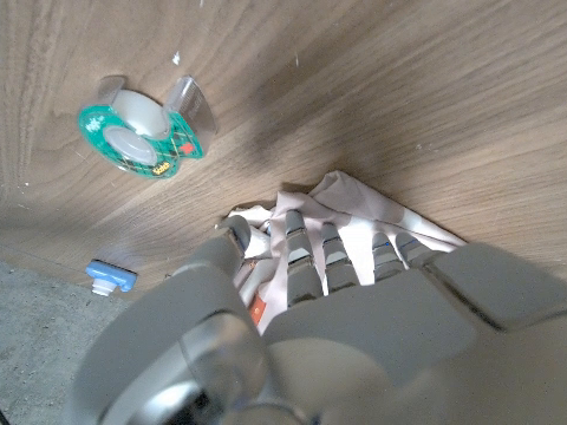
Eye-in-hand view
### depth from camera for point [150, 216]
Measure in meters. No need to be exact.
0.31m from the camera.

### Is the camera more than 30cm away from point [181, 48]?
no

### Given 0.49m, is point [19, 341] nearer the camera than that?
no

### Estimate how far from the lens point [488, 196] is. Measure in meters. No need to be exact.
0.17m, roughly.

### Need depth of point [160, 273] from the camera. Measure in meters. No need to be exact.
Roughly 0.51m.

